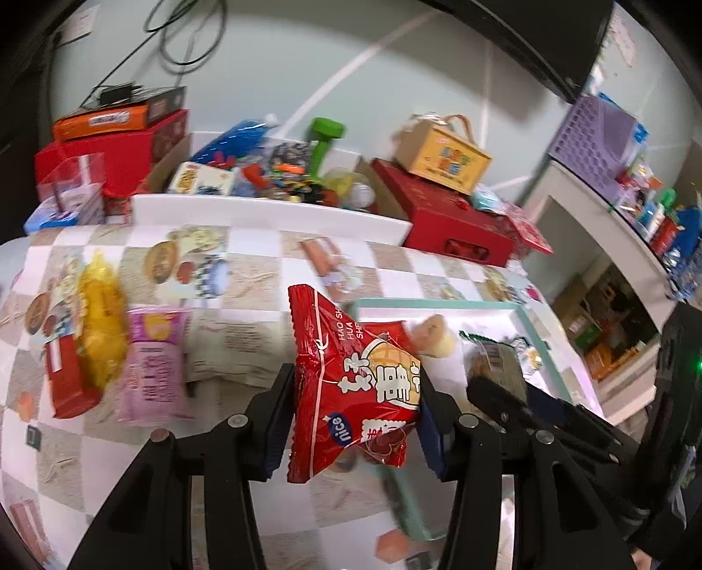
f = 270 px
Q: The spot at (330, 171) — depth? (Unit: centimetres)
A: 58.7
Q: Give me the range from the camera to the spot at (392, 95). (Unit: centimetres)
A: 47.8
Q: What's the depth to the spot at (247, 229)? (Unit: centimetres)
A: 30.0
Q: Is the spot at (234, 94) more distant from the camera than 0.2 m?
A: Yes.
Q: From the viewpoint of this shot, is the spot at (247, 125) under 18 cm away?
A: No.
